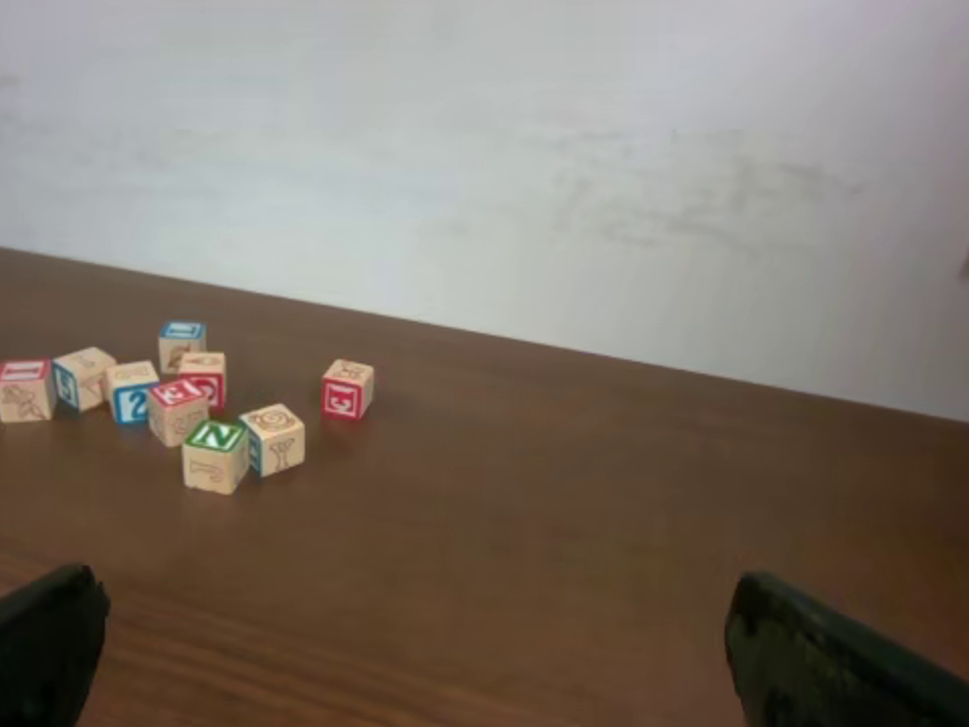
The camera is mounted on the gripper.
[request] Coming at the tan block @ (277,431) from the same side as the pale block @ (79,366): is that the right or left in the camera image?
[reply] Left
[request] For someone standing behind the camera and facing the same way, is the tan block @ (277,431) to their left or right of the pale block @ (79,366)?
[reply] Right
